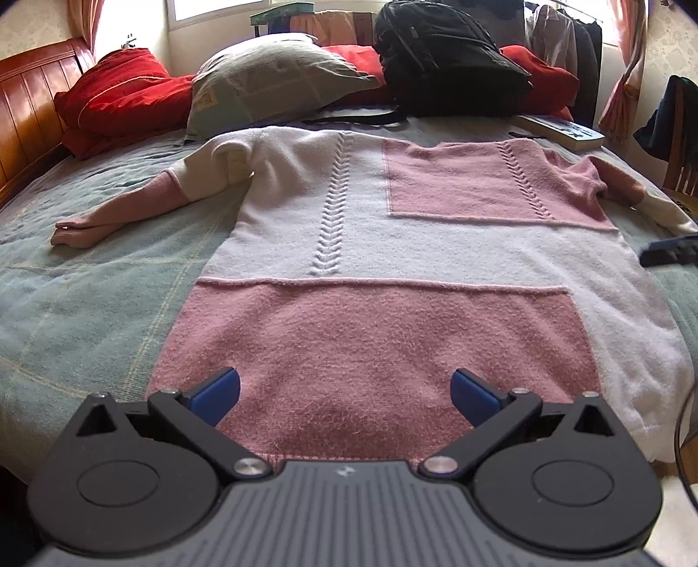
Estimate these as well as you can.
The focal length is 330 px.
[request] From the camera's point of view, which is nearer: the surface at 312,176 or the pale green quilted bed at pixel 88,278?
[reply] the pale green quilted bed at pixel 88,278
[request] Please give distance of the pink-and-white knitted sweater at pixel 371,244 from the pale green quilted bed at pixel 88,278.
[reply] around 289 mm
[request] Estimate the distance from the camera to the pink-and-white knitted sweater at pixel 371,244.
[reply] around 269 mm
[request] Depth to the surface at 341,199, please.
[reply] around 326 mm
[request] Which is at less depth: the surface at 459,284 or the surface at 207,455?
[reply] the surface at 207,455
